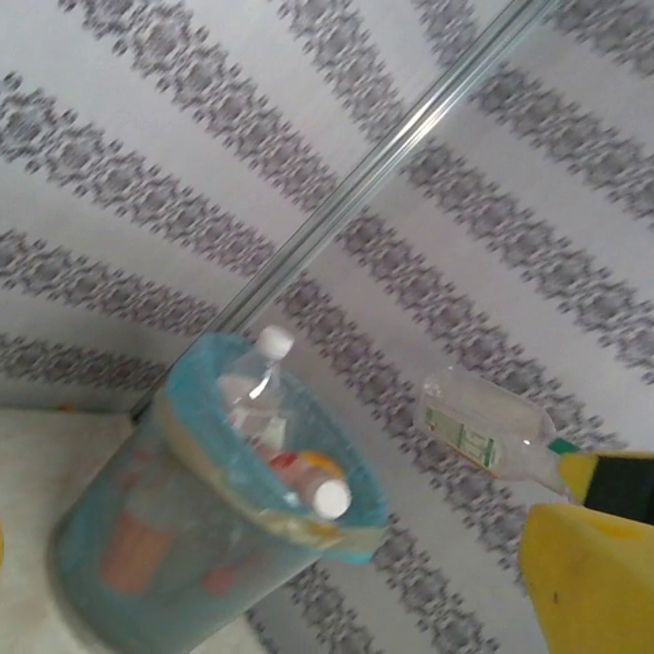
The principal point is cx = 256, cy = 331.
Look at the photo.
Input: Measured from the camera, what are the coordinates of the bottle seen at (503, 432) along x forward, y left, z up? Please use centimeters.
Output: 42.8, -19.8, -8.1
